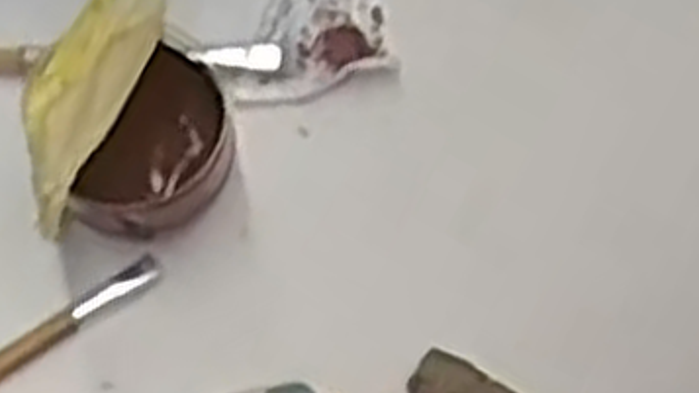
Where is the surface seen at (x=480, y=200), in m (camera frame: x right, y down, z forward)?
(0.044, 0.001, 0.515)

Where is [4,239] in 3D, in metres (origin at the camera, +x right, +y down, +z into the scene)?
(-0.114, 0.014, 0.504)

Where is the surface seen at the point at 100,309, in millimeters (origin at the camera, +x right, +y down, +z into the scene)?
(-80, 37, 489)

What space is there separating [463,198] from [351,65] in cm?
5.9

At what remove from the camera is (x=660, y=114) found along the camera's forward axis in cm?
52.3

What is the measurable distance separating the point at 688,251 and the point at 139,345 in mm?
184

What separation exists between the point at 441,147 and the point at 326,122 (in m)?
0.040

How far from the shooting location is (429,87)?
0.521 meters

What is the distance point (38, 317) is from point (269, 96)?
0.349 ft

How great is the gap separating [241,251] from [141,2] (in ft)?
0.297

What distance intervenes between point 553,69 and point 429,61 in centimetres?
4.3

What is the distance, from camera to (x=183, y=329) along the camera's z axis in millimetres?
494

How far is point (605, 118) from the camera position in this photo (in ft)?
1.715

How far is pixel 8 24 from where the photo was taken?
1.719 ft

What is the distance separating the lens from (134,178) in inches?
19.63

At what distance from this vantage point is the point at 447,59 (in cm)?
52.4

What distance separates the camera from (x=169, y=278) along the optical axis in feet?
1.619

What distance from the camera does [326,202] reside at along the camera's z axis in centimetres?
51.0
